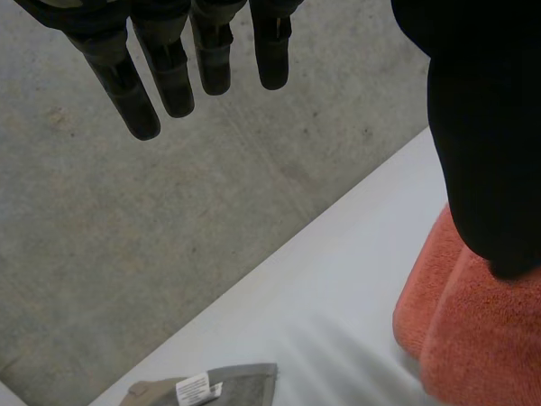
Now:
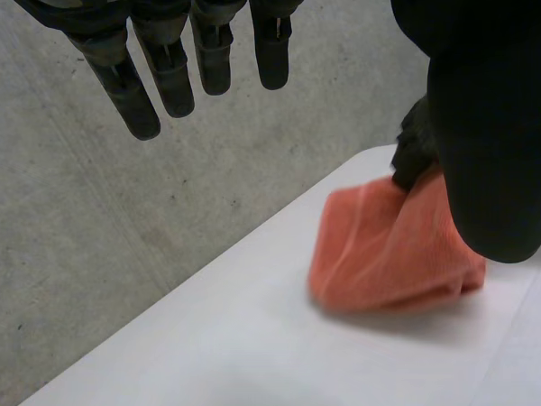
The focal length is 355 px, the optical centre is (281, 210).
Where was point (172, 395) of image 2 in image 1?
[326, 292]
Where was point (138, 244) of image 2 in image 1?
[278, 177]
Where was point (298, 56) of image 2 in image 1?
out of view
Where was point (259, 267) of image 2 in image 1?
[399, 185]
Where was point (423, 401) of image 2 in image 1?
out of view
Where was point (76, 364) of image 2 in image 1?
[238, 283]
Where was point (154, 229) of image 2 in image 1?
[291, 163]
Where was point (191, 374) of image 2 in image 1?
[342, 275]
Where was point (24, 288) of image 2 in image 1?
[193, 217]
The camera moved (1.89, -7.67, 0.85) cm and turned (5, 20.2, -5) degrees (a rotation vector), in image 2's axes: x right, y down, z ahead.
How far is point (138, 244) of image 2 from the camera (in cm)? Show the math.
Same point in image 1: (278, 177)
Lens distortion: small
With the camera's turn undone = (278, 177) rotated by (-5, -20.2, 5) degrees = (149, 201)
Disparity in y = 201 - 244 = -43 px
Pixels from centre = 201 - 210 = -9 px
Depth = (focal length × move down - pixels from centre × move ahead) / disparity = (355 × (-7.67) - (-9) × 0.85) / (-43) = (-2722.85 - (-7.65)) / (-43) = -2715.2 / (-43) = 63.1 cm
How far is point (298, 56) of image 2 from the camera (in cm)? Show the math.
Same point in image 1: out of view, so can't triangulate
Depth by eye ≈ 86.1 cm
